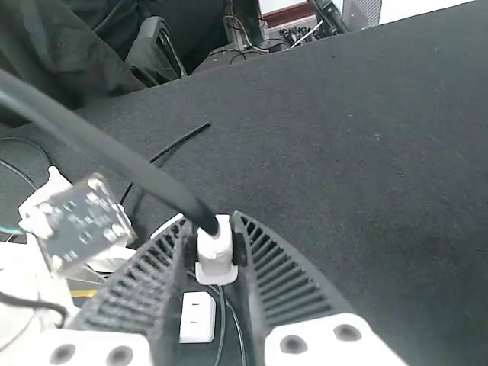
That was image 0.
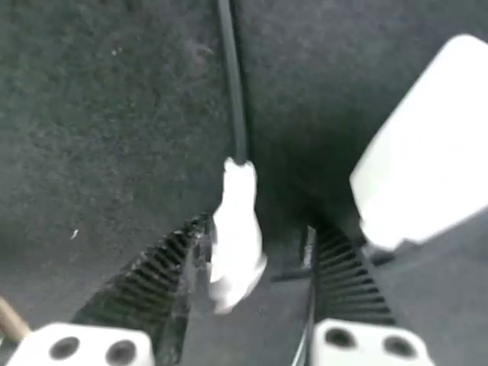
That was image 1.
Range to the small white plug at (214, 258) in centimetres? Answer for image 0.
11.9

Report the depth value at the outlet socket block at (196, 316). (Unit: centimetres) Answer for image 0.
22.4

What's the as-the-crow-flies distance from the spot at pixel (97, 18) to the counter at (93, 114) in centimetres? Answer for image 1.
2.6

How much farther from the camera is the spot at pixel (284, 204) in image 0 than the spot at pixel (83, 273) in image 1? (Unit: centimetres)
13.7

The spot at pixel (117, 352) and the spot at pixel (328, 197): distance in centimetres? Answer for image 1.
7.6

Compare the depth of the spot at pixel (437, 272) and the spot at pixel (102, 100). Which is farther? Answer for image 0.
spot at pixel (102, 100)

